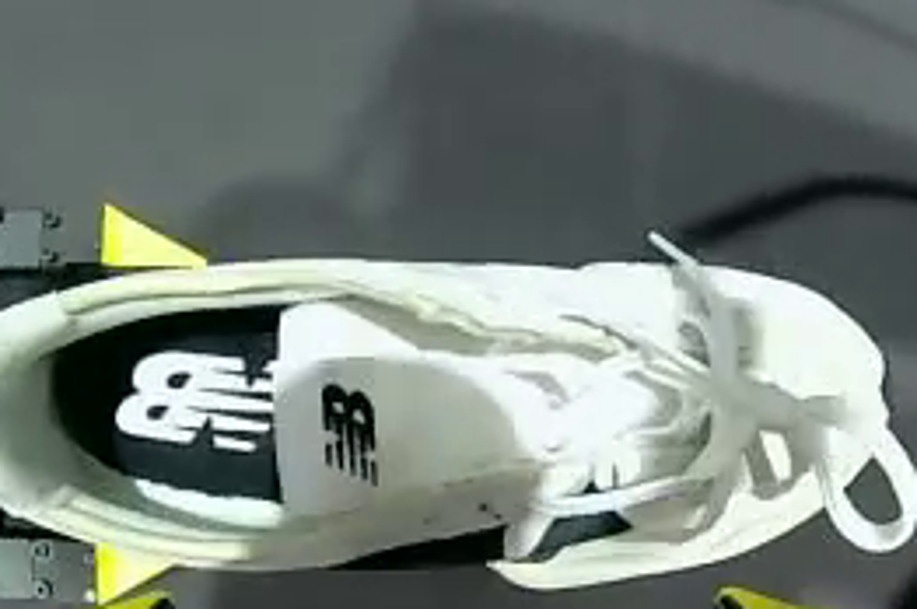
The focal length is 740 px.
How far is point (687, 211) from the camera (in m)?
0.282
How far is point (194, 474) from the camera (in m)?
0.216
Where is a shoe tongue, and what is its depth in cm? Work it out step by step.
Pixel: (386, 411)
Endpoints: (278, 407), (551, 407)
Size in the image = 551 - 278 = 273 px
True size ≈ 6.7 cm
Distance from the camera = focal length * true size / size in the image = 740 * 6.7 / 273 = 18.2 cm
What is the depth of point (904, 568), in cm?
28.1
